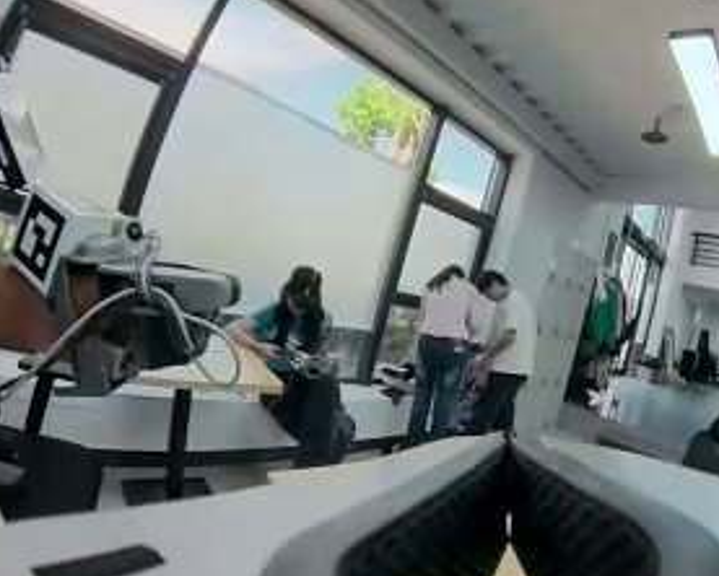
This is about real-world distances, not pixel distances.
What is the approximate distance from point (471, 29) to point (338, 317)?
85.37 inches

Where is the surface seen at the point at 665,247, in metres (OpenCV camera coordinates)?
(4.101, -0.481, 4.186)

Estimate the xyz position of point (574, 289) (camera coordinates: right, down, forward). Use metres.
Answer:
(1.883, 0.047, 3.118)

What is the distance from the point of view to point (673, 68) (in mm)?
1570

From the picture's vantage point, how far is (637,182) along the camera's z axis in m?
3.213

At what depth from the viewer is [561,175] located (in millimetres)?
3331

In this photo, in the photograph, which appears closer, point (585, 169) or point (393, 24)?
point (393, 24)

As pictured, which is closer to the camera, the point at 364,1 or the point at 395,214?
the point at 364,1

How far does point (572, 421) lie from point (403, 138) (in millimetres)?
3172

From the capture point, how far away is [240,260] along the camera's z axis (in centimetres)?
244.0

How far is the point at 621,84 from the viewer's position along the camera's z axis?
6.509ft

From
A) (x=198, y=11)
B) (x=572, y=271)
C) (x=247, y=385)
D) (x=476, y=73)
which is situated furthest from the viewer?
(x=572, y=271)

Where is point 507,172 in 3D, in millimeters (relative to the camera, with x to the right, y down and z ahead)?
(1309, -1065, 3302)

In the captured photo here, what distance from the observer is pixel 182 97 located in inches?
80.85

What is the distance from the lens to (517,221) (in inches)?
123.83

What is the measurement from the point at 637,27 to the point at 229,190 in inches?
97.36

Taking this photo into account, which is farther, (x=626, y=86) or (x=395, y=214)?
(x=395, y=214)

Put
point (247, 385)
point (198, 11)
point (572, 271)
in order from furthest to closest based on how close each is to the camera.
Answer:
1. point (572, 271)
2. point (198, 11)
3. point (247, 385)

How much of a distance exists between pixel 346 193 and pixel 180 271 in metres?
2.449

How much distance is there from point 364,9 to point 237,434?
2462 mm

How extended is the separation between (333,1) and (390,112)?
0.905 metres

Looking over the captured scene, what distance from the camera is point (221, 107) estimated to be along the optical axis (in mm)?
2166

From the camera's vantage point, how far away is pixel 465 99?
8.380ft
